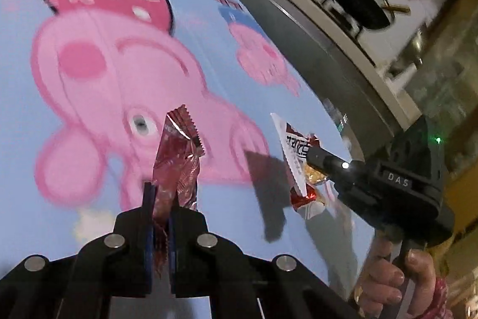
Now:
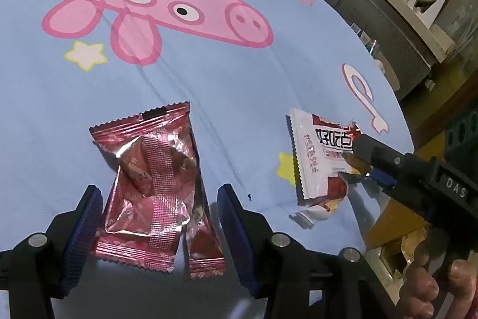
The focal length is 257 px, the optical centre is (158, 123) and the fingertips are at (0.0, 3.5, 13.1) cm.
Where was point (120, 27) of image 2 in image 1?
[129, 186]
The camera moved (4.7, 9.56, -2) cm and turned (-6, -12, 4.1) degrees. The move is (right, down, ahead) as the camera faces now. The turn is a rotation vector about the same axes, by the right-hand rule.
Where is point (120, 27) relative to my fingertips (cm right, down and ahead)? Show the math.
Match in image 1: (129, 186)
Lens distortion: small
With the camera's turn undone = (129, 186) rotated by (6, 12, -4.1) degrees = (187, 158)
Shift in y = 158 - 27 = 131 px
Pixels from centre = 158 - 123 = 35 px
Depth = (focal length * move down - pixels from centre * move ahead) / shift = (257 * 9.56 - 35 * (-2)) / 131 = (2456.92 - (-70)) / 131 = 2526.92 / 131 = 19.3 cm
Right of the camera ≈ -3.0 cm
Down from the camera ≈ -7.7 cm
Offset = (right, down, depth) - fingertips = (-3.0, -7.7, 19.3) - (0.0, 3.5, 13.1) = (-3.0, -11.2, 6.2) cm
Would closing now pinch that exact spot? no
